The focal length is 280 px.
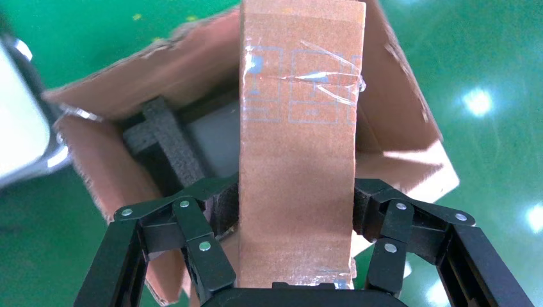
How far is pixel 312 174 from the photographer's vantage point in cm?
12.1

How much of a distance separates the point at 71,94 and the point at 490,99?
811mm

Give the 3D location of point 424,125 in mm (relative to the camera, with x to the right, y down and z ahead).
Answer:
(217, -44, 398)

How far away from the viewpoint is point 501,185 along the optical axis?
66.1 centimetres

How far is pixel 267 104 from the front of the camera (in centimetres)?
11.7

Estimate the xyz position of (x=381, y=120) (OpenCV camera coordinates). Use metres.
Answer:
(0.185, -0.061, 0.474)

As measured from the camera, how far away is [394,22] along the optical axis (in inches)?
23.62

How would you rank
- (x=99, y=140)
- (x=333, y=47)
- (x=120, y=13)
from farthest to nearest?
(x=120, y=13) → (x=99, y=140) → (x=333, y=47)

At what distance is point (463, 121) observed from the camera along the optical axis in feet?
2.091

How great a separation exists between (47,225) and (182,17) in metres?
0.481

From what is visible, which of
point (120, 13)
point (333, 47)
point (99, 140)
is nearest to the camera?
point (333, 47)

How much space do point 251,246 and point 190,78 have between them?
0.384m

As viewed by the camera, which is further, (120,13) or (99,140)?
(120,13)

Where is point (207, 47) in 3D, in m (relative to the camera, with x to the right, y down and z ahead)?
(-0.089, -0.148, 0.374)

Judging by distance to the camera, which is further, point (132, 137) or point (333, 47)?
point (132, 137)

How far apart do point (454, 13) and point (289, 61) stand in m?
0.699

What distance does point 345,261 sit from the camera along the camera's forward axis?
126 millimetres

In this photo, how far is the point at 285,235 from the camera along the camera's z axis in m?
0.123

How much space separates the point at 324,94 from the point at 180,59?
313 mm

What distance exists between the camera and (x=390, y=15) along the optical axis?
23.55 inches

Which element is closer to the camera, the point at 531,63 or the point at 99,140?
the point at 99,140

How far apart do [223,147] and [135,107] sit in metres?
0.181

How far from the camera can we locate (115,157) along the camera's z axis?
41.3 centimetres
